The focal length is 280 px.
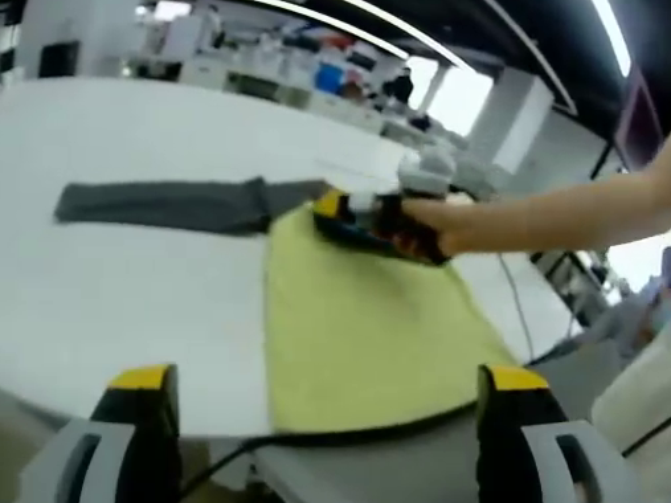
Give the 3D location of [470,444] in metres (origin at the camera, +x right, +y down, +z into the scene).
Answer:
(0.148, 0.207, 0.225)

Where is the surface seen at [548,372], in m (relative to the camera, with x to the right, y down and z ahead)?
(0.325, 0.183, 0.305)

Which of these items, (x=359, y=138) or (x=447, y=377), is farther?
(x=359, y=138)

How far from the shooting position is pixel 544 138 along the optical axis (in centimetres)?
392.1

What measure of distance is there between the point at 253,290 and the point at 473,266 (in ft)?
1.566

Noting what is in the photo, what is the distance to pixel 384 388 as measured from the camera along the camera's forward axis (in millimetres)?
250

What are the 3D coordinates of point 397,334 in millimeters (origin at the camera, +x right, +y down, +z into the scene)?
(74, 97, 317)

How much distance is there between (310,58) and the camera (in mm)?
2108

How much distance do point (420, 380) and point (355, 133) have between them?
42.19 inches

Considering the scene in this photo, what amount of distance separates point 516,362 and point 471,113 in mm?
6711

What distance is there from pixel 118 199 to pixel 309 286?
0.282 metres

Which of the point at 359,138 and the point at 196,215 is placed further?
the point at 359,138

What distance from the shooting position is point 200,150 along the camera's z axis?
48.2 centimetres

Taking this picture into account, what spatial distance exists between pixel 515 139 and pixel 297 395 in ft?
15.930

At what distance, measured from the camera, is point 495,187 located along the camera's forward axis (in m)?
3.322

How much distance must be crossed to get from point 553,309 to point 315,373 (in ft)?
2.384

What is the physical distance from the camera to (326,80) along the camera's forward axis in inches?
90.29

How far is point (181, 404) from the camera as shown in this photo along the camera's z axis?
0.541 feet

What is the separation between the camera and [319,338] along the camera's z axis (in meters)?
0.269

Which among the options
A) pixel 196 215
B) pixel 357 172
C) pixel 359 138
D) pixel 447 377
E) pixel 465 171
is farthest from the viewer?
pixel 465 171

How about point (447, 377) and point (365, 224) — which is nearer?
point (447, 377)

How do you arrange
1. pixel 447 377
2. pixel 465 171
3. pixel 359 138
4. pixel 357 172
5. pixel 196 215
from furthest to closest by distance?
pixel 465 171 > pixel 359 138 > pixel 357 172 > pixel 196 215 > pixel 447 377

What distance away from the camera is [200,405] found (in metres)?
0.171
